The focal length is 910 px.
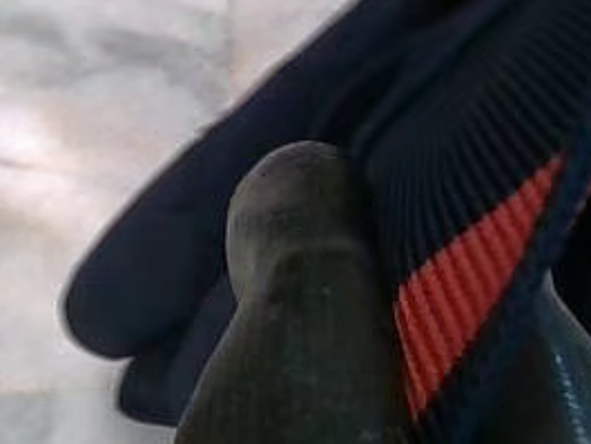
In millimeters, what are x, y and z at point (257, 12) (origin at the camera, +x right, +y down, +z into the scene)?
(-39, -222, 941)

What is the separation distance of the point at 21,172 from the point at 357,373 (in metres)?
0.786

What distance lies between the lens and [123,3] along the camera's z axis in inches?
35.65

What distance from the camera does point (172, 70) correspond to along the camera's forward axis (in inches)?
34.94

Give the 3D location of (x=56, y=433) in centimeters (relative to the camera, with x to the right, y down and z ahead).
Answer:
(-18.7, 16.5, 72.4)

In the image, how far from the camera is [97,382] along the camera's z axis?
0.743 meters

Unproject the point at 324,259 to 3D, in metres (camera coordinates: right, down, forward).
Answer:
(0.002, 0.003, 0.070)

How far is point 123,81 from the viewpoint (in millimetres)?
869

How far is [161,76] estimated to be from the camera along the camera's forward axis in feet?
2.888

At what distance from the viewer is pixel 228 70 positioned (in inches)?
35.55

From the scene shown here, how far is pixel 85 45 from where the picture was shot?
87.4 centimetres

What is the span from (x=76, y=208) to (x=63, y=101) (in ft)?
0.367

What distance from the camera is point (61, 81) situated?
0.853 metres

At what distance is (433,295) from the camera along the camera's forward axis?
6.3 cm
